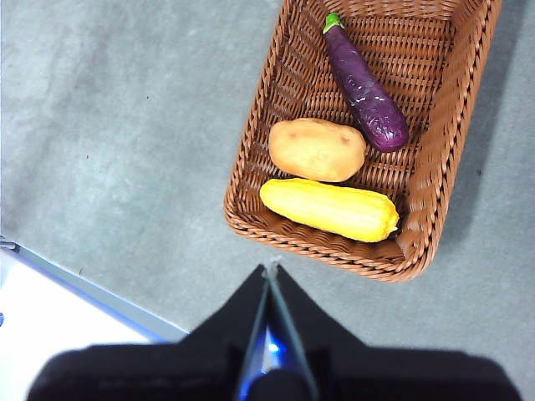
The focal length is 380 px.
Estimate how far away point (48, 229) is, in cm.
53.9
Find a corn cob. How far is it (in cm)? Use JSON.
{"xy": [330, 210], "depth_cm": 33.7}
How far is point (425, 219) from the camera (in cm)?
29.5
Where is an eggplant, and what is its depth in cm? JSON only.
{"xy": [365, 88], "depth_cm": 34.4}
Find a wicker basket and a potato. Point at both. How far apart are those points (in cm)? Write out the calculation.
Wicker basket: at (252, 159), depth ≈ 37.4 cm
Potato: at (317, 149), depth ≈ 33.3 cm
Gap in the image plane ≈ 6.0 cm
Depth gap = 37.4 - 33.3 = 4.1 cm
Distance = √(gap in the image plane² + depth gap²) = √(6.0² + 4.1²) = 7.3 cm
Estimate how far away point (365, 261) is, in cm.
30.4
